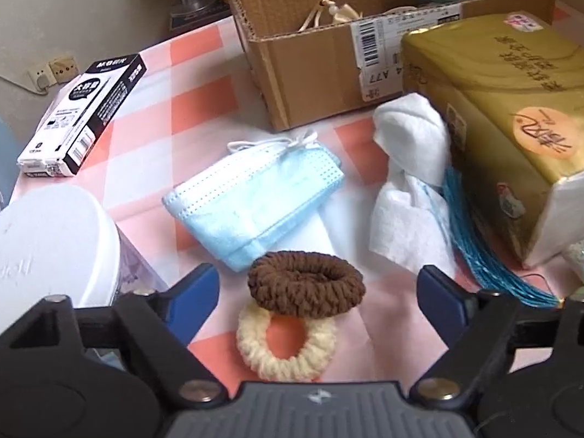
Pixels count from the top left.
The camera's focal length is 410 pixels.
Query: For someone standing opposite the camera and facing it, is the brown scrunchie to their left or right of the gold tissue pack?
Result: Right
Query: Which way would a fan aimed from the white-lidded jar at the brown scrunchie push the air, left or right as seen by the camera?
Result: Right
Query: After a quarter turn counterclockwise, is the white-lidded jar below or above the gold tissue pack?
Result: Below
